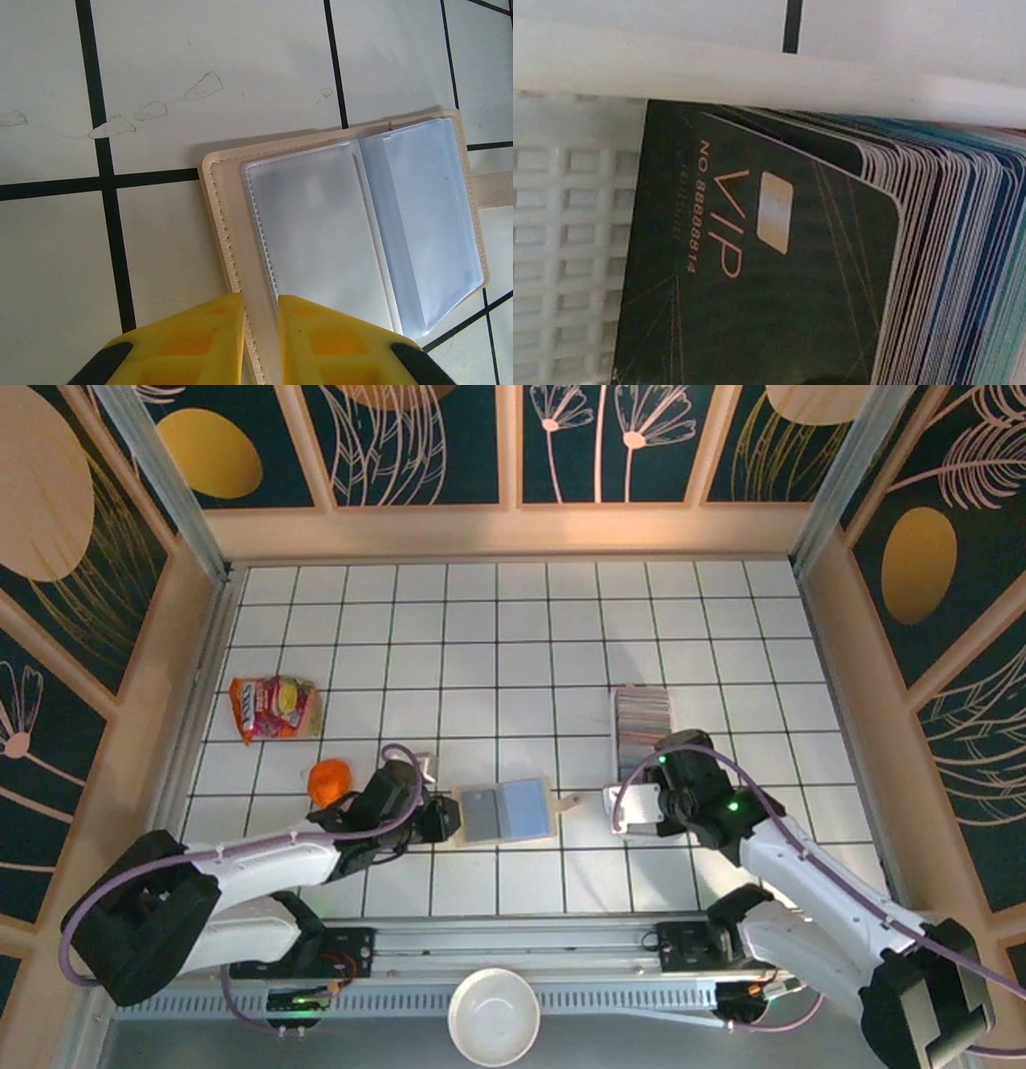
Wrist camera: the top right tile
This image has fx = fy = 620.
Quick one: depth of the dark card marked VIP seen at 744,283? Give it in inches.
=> around 3.9 in
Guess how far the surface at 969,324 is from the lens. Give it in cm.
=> around 10.9 cm
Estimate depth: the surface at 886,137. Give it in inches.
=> around 3.9 in
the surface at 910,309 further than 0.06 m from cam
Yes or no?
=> yes
